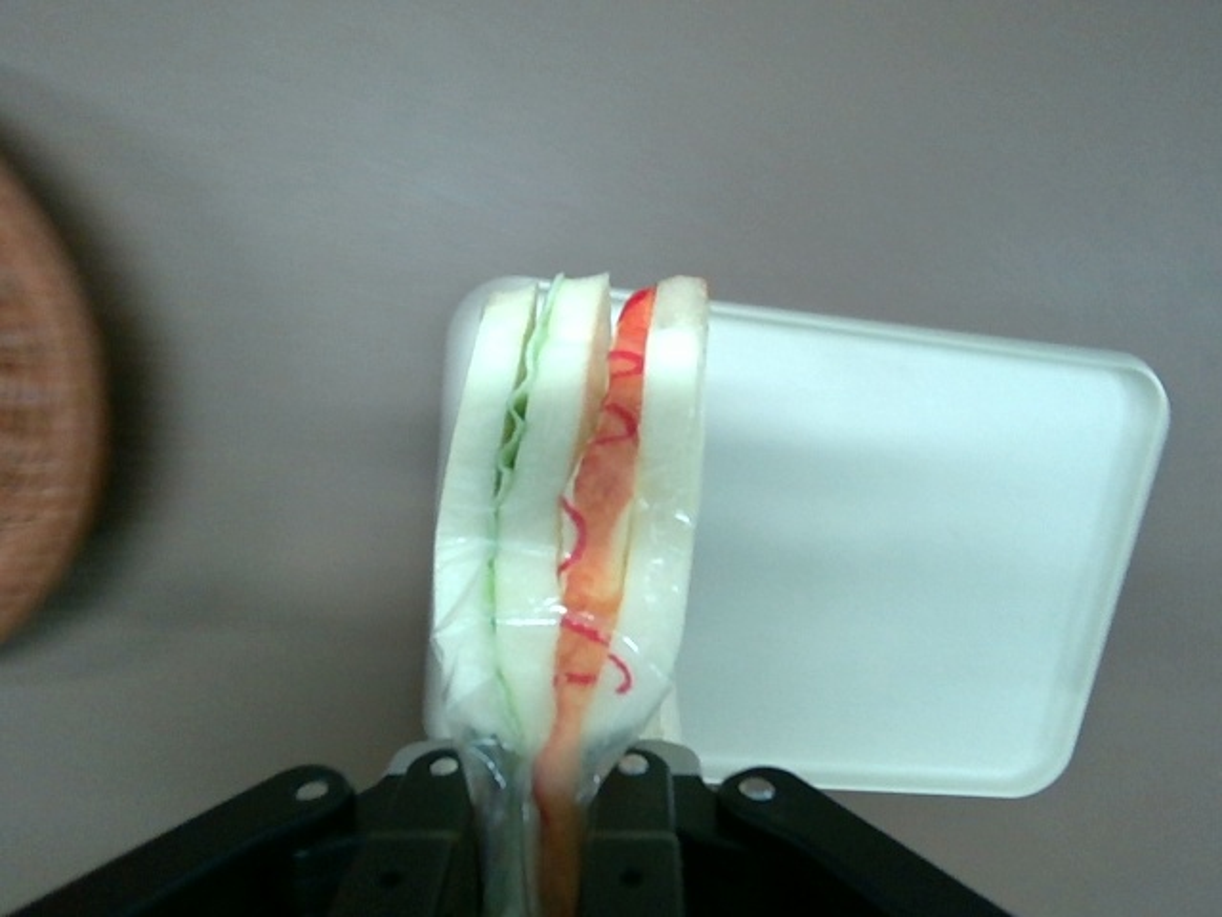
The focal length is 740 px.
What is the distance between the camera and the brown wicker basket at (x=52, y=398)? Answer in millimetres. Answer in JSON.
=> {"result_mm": 299}
